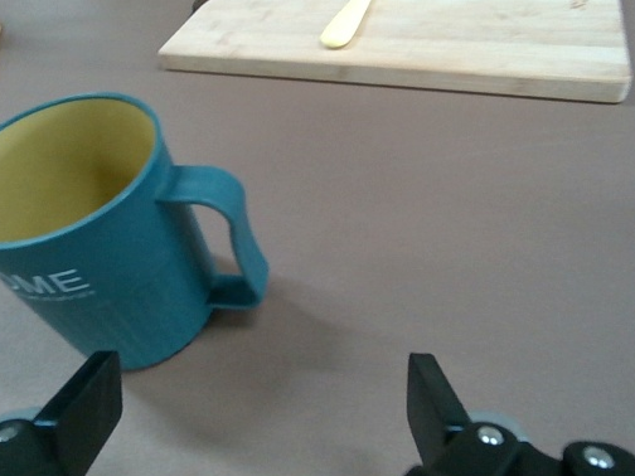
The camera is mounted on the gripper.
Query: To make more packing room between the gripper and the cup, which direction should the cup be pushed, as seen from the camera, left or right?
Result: left
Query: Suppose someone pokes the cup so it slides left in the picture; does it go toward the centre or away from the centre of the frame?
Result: away from the centre
